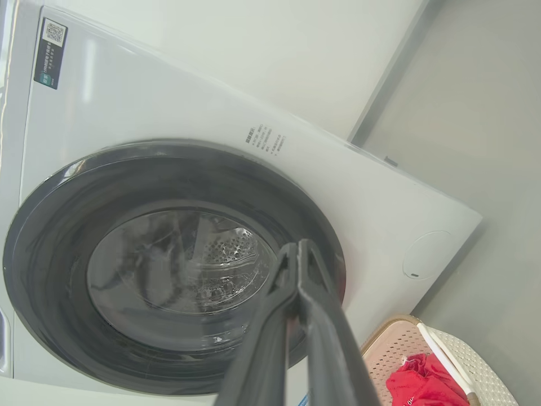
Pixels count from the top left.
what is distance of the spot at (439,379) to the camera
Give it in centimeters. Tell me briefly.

The camera is 41.8 cm from the spot at (439,379).

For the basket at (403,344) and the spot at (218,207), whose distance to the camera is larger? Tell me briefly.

The basket at (403,344) is further.

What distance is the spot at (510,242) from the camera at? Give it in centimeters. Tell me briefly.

The spot at (510,242) sits about 42.0 cm away.

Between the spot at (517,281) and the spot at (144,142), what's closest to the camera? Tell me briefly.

The spot at (144,142), I think.

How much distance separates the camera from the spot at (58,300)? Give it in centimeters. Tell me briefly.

Depth: 38.4 cm.

